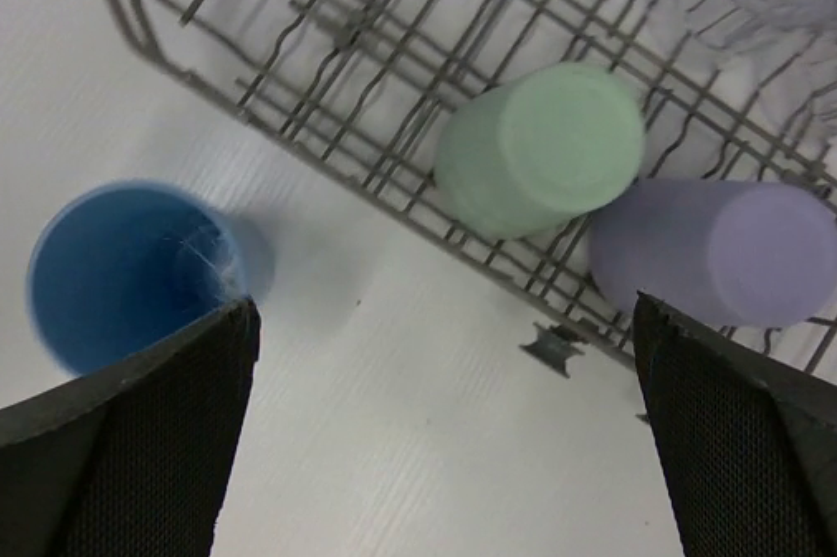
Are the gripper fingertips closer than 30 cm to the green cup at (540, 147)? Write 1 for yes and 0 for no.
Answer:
1
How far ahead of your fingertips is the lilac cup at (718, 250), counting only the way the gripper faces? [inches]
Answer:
The approach-axis offset between the TCP and the lilac cup at (718, 250) is 3.2 in.
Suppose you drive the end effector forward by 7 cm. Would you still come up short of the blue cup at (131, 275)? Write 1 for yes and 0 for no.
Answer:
1
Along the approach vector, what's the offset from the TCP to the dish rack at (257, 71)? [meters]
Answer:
The forward offset of the dish rack at (257, 71) from the gripper's fingertips along the gripper's axis is 0.234 m.
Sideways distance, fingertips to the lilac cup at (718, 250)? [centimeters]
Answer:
The side offset from the fingertips to the lilac cup at (718, 250) works out to 11.3 cm right.
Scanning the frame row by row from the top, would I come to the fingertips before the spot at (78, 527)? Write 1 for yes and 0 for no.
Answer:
1.
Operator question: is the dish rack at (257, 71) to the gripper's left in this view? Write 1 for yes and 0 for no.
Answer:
1
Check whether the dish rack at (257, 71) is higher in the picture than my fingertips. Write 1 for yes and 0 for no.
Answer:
1.
